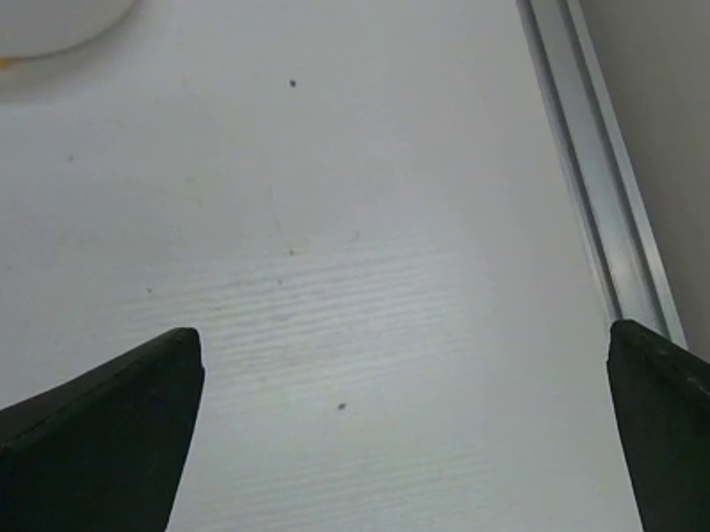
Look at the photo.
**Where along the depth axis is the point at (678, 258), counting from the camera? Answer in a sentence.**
The distance between the lens and the point at (678, 258) is 0.45 m.

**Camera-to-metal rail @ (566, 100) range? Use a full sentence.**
The camera's distance to the metal rail @ (566, 100) comes out to 0.47 m.

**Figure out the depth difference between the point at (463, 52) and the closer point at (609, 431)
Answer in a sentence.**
Compared with the point at (609, 431), the point at (463, 52) is farther from the lens by 0.06 m.

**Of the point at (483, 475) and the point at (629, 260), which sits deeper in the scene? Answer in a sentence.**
Between the point at (483, 475) and the point at (629, 260), the greater distance from the camera belongs to the point at (629, 260).

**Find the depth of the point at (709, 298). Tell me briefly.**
The scene depth at the point at (709, 298) is 0.43 m.

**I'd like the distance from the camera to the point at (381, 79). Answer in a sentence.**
The point at (381, 79) lies at roughly 0.43 m from the camera.

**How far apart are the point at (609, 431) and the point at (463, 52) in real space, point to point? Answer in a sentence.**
The segment joining the point at (609, 431) and the point at (463, 52) has a length of 0.25 m.

